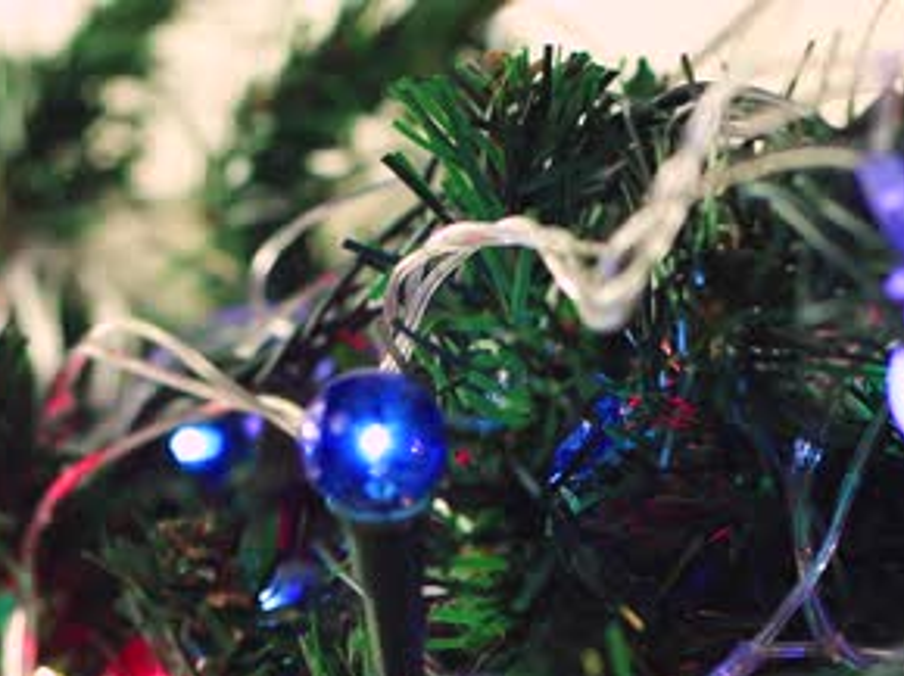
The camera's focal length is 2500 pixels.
how far away is the blue bauble at (375, 447) from the camera in this shot
(a) 4.9 inches
(b) 9.3 inches
(c) 17.6 inches
(d) 2.6 inches
=> b
How wide is the blue bauble at (375, 447), for grasping purposes?
(a) 0.6 inches
(b) 1.7 inches
(c) 3.0 inches
(d) 1.0 inches
=> a
